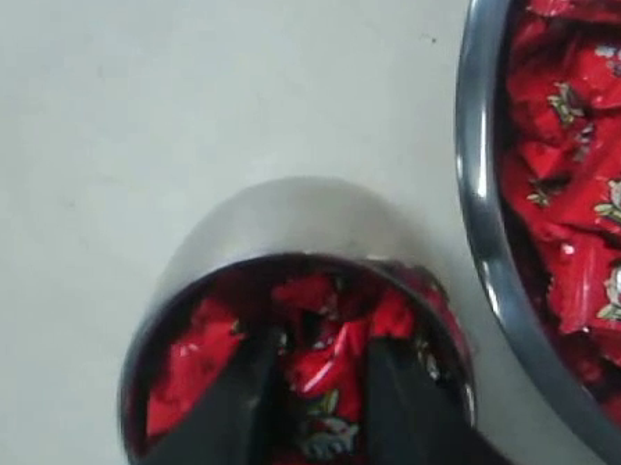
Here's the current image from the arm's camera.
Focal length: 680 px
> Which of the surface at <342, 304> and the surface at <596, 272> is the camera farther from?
the surface at <596, 272>
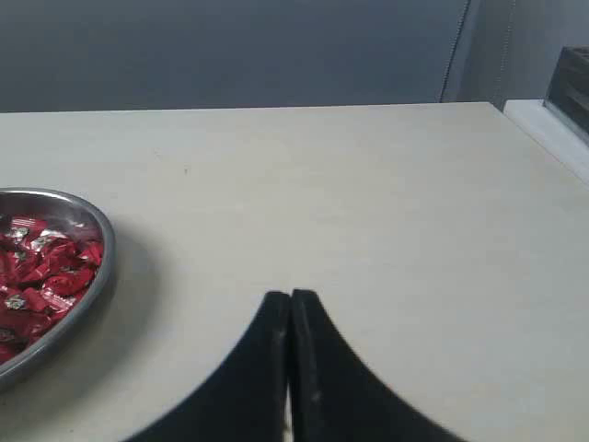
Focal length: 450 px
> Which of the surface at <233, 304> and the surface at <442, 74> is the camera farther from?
the surface at <442, 74>
